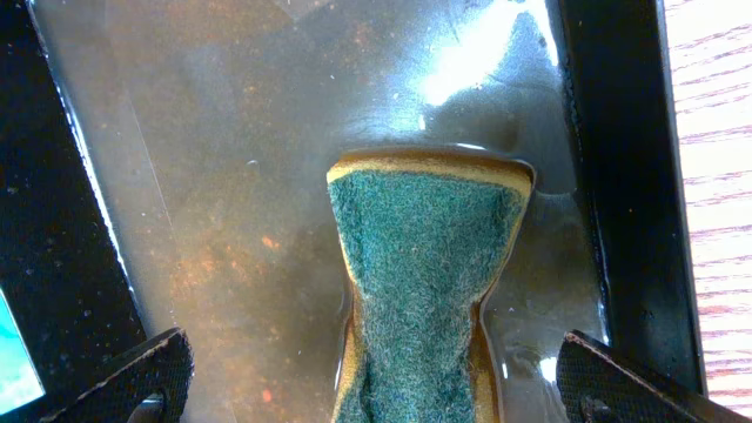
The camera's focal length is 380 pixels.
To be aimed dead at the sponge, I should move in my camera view up.
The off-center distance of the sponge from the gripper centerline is 1.4 centimetres to the right.
